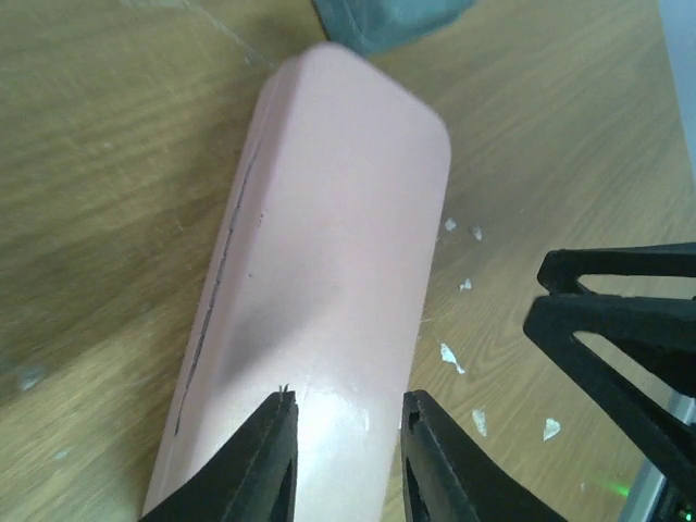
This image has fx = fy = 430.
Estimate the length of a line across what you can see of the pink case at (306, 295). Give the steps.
Real span ≈ 7.2 cm
Edges: (208, 271), (419, 324)
Apparent span = √((419 − 208)² + (324 − 271)²) = 218 px
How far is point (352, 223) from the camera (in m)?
0.133
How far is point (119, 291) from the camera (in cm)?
12.1
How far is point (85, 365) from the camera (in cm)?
11.6
